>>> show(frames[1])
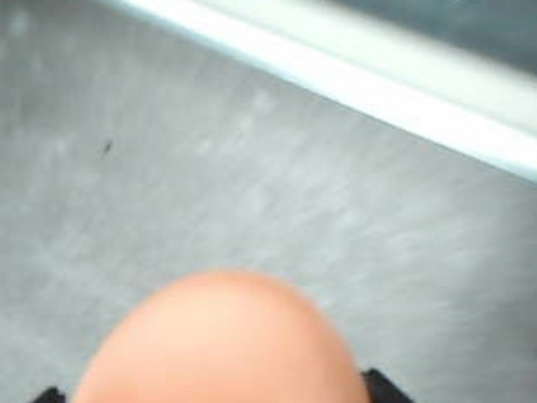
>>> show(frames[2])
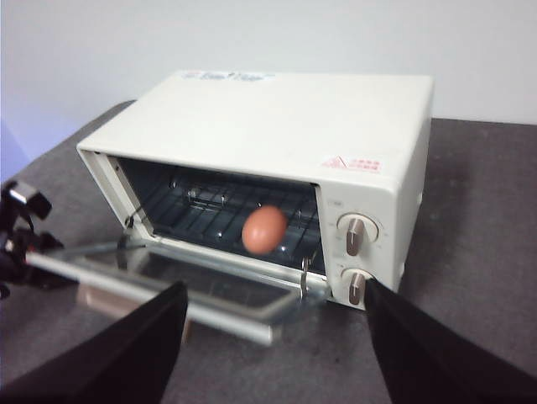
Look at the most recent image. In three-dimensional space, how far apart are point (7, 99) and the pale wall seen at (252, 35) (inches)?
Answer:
30.7
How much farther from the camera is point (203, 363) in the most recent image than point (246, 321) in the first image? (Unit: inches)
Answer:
12.7
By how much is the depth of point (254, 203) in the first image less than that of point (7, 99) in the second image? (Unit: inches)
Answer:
29.1
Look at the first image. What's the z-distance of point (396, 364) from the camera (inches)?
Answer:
11.4
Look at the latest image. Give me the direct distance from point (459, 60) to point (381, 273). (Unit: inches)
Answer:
18.3
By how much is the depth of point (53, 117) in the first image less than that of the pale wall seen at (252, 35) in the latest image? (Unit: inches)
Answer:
15.1
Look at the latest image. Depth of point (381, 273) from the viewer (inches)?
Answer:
14.1
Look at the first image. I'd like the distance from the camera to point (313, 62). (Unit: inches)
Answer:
11.7
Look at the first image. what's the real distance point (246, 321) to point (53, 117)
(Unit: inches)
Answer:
10.5
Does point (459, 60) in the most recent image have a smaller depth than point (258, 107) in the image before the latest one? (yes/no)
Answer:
no
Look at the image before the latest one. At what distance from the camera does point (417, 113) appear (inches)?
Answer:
11.4
